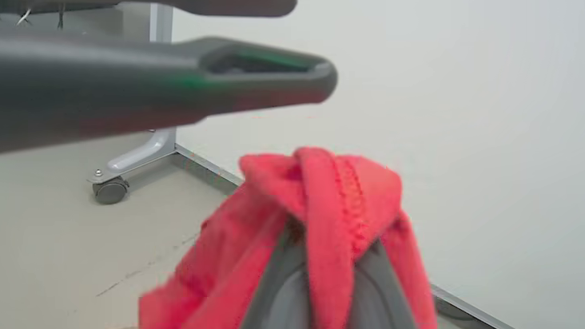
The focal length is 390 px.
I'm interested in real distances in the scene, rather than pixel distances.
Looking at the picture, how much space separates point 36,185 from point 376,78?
2.376ft

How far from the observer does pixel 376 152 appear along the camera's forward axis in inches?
25.90

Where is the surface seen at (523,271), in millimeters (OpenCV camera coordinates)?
(374, 175, 591)

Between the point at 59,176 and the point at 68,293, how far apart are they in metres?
0.327

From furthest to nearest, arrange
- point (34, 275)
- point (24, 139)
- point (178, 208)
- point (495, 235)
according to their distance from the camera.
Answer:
1. point (178, 208)
2. point (34, 275)
3. point (495, 235)
4. point (24, 139)

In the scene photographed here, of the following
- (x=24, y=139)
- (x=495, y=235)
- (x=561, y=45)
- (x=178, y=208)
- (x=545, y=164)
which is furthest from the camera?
(x=178, y=208)

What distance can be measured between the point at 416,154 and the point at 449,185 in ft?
0.239

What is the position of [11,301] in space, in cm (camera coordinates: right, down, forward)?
(-43.0, 21.1, 62.2)

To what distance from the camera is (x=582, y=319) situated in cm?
56.6

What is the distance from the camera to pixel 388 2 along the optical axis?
1.845 ft

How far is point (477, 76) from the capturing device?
0.530 meters

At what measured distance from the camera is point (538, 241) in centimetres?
56.2

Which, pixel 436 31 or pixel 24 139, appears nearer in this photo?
pixel 24 139

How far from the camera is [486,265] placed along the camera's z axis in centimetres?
62.3

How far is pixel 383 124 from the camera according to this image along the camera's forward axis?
0.634 m

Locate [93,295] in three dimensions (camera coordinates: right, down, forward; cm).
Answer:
(-32.1, 21.2, 65.4)

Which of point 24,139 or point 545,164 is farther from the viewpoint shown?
point 545,164

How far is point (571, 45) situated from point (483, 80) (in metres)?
0.114

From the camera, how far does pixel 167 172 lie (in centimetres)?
96.2

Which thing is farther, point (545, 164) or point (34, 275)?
point (34, 275)

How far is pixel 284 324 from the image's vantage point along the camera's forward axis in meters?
0.064

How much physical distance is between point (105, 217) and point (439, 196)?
2.098 feet

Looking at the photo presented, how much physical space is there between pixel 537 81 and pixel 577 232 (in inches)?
9.22
